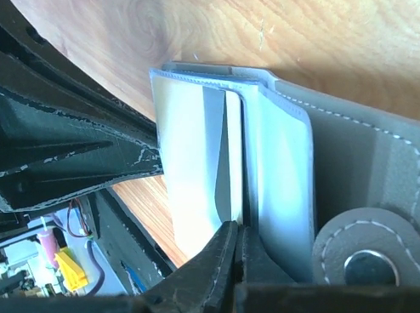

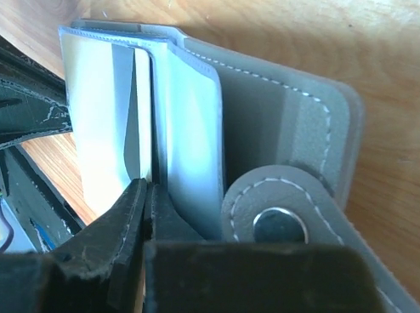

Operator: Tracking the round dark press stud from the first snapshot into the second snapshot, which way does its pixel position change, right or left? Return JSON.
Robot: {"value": "left"}
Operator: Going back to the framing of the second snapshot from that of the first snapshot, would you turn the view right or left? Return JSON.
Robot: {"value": "right"}
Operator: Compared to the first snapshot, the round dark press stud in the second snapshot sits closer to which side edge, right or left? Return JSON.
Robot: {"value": "left"}
